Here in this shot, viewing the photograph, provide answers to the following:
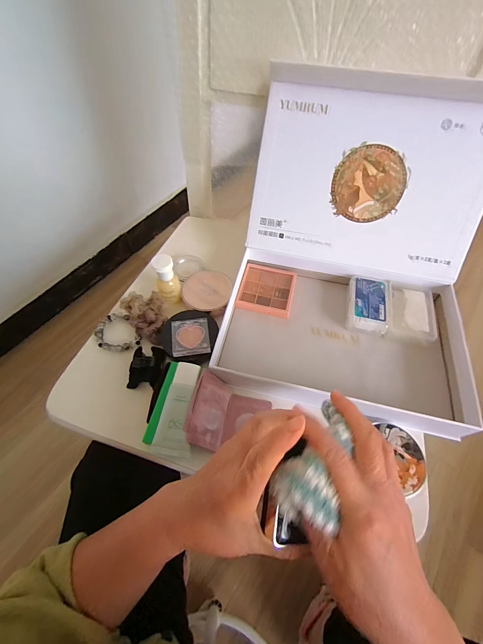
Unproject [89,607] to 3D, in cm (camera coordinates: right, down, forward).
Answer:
(-12.7, 23.7, 24.2)

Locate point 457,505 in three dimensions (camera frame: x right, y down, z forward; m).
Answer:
(0.482, 0.410, 0.656)

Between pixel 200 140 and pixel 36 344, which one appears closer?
pixel 200 140

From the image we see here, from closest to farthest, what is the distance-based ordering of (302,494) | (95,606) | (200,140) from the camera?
(302,494)
(95,606)
(200,140)

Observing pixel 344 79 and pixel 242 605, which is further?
pixel 242 605

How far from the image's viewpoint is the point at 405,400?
1.124ft

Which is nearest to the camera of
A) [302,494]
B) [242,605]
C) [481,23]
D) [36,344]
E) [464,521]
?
[302,494]

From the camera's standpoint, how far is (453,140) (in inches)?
13.45

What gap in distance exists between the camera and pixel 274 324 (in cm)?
39.3

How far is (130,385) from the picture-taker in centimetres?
35.1

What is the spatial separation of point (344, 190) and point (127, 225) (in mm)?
764

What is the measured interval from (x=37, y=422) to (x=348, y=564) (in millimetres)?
830

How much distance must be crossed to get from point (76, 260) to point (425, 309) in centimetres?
87.9

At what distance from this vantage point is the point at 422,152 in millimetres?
349

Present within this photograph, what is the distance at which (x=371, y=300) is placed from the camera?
0.387 meters

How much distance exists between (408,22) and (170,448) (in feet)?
1.661

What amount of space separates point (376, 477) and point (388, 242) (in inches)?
12.02

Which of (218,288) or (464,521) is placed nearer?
(218,288)

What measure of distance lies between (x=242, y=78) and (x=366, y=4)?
0.147m

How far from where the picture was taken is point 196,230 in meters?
0.509

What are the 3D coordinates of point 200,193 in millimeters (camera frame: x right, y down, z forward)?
(-70, -221, 491)

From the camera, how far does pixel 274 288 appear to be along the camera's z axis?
0.416m

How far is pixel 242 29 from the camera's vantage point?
331 millimetres
